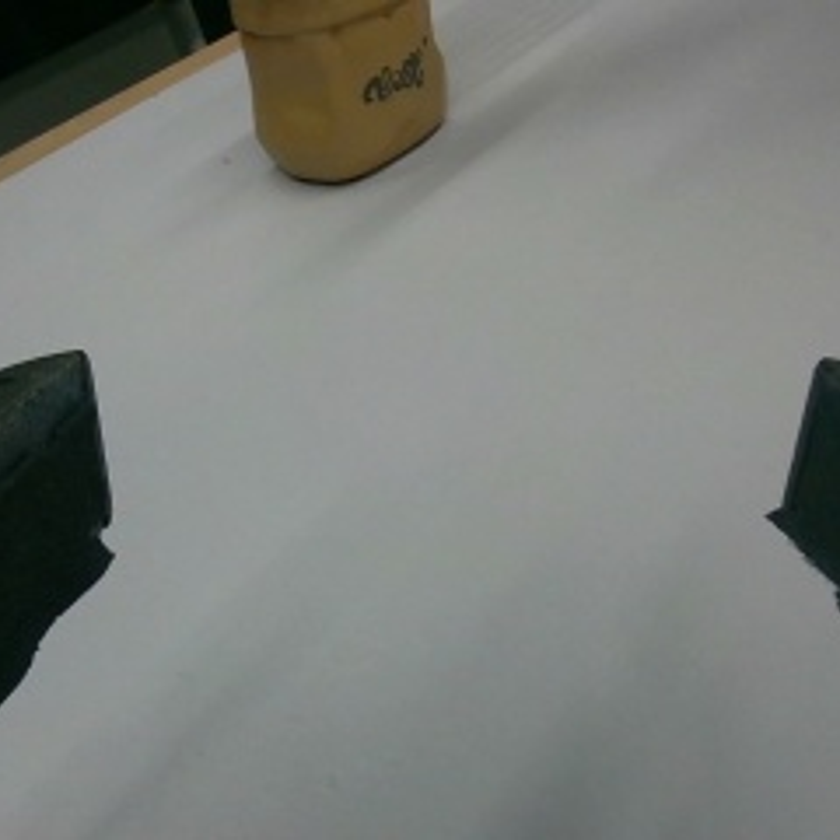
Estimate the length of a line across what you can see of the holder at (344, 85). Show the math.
Real size ~ 8.0 cm
Edge pixels: (253, 92), (446, 92)
Apparent size = 446 - 253 = 193 px
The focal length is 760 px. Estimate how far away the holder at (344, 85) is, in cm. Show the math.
Distance from the camera = focal length * real size / apparent size = 760 * 8.0 / 193 = 31.5 cm
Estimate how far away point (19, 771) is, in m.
0.159
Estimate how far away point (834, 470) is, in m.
0.086
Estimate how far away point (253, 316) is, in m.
0.261
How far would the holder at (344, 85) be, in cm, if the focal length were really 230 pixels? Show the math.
Distance from the camera = focal length * real size / apparent size = 230 * 8.0 / 193 = 9.5 cm
